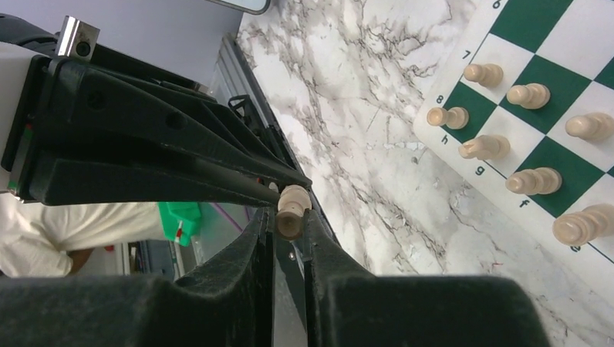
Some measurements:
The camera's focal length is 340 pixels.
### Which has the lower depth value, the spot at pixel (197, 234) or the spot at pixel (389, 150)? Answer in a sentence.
From the camera's viewpoint, the closer of the spot at pixel (197, 234) and the spot at pixel (389, 150) is the spot at pixel (389, 150).

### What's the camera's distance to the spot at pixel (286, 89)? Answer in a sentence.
The spot at pixel (286, 89) lies at roughly 48.4 centimetres from the camera.

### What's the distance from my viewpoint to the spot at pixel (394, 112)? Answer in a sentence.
The spot at pixel (394, 112) lies at roughly 31.3 centimetres from the camera.

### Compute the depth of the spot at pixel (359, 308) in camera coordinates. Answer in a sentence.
The distance from the camera to the spot at pixel (359, 308) is 3.2 centimetres.

